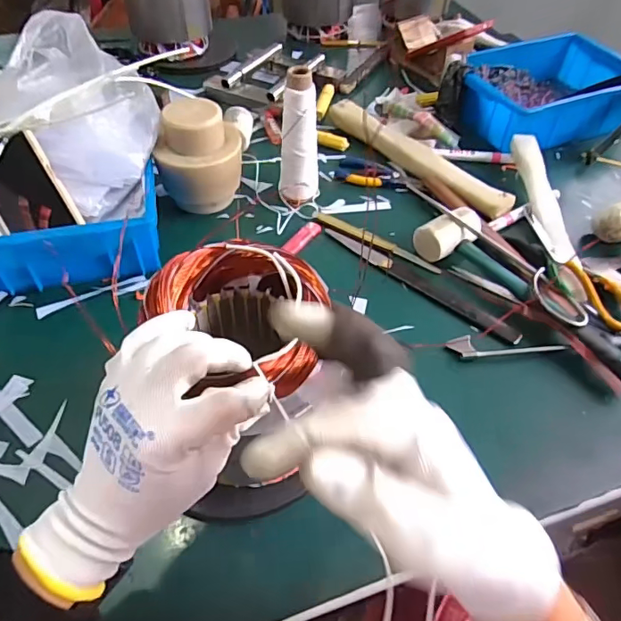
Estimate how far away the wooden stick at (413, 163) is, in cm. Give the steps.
Edges: (330, 108), (508, 211)
Physical size parallel to the image plane ~ 31.0 cm
Apparent size = sqrt((508 - 330)**2 + (211 - 108)**2) = 206 px
Focal length ~ 500 px
Depth = focal length * physical size / apparent size = 500 * 31.0 / 206 = 75.2 cm
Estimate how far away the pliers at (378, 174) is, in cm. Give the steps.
Edges: (338, 169), (414, 183)
Physical size parallel to the image plane ~ 11.3 cm
Apparent size = sqrt((414 - 338)**2 + (183 - 169)**2) = 77 px
Depth = focal length * physical size / apparent size = 500 * 11.3 / 77 = 73.4 cm
